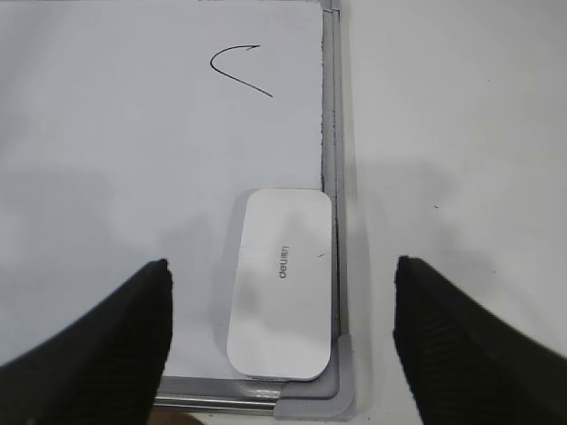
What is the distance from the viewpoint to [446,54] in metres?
0.453

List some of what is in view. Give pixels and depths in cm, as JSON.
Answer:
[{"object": "blackboard", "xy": [329, 129], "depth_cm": 39.7}, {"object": "eraser", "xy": [281, 285], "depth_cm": 28.1}]

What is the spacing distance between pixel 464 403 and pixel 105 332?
66mm

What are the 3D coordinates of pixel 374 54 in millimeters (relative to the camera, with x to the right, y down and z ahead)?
(95, -164, 456)

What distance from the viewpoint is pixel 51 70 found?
44.9 centimetres

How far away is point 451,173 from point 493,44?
182 mm

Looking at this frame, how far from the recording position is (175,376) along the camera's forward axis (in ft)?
0.936

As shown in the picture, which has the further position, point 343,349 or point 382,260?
point 382,260

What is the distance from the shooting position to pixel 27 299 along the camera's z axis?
317 mm

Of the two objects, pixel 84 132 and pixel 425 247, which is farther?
pixel 84 132

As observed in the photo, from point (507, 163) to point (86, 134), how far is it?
0.368 m

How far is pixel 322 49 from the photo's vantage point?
1.499 ft

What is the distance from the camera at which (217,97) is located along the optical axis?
0.423 metres

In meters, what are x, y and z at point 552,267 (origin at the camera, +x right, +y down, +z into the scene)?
(0.195, 0.040, 0.328)

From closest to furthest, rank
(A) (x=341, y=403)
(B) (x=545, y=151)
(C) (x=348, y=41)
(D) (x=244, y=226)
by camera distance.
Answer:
(A) (x=341, y=403) < (D) (x=244, y=226) < (B) (x=545, y=151) < (C) (x=348, y=41)

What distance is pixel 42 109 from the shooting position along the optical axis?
41.9cm

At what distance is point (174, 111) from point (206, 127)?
1.49 inches

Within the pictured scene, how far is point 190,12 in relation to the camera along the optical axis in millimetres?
497
